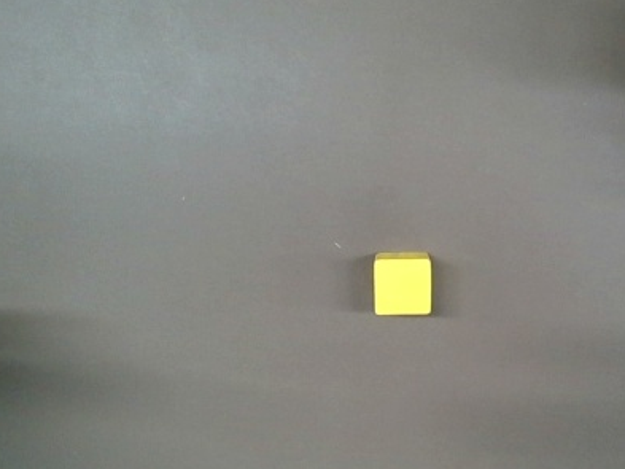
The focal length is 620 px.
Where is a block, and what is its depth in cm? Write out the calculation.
Position in the image: (403, 285)
Edge pixels: (403, 253), (403, 315)
Apparent size = 315 - 253 = 62 px
Physical size ~ 5.5 cm
Distance from the camera = focal length * physical size / apparent size = 620 * 5.5 / 62 = 55.0 cm
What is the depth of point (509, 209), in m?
0.578
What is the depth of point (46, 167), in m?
0.569
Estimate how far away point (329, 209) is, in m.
0.577
